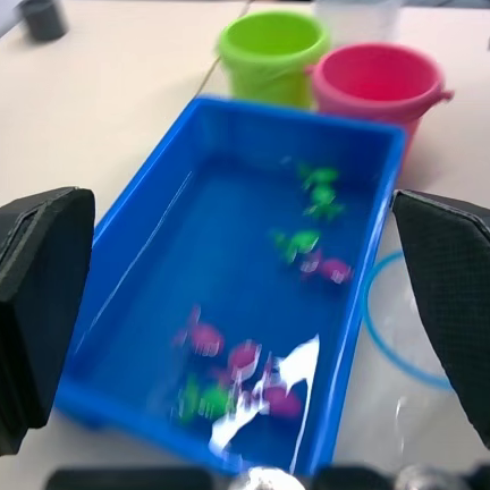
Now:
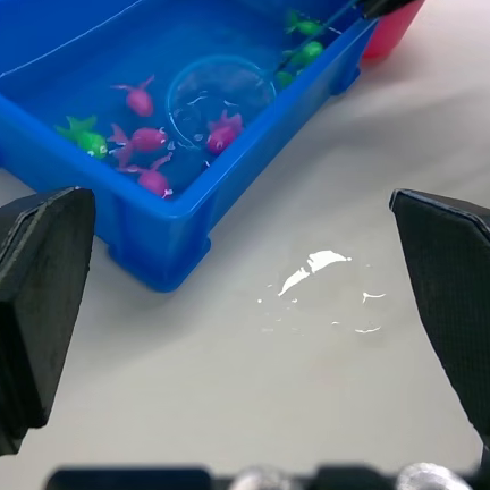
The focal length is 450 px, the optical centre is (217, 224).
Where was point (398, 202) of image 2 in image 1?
on the gripper
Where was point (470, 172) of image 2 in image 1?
out of view
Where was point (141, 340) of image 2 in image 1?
out of view
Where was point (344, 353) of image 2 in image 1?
out of view
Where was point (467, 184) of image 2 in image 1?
out of view
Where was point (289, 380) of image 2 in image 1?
out of view
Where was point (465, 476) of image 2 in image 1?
on the gripper
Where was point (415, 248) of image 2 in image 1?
on the gripper
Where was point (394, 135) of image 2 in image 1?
hidden
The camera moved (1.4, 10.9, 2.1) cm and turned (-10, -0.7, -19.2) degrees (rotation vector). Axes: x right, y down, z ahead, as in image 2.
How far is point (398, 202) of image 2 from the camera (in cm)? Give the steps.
Match in image 1: it moves with the camera, so can't triangulate
Depth ≈ 9.9 cm
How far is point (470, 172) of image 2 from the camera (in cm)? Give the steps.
Match in image 1: out of view, so can't triangulate
Depth ≈ 36.0 cm
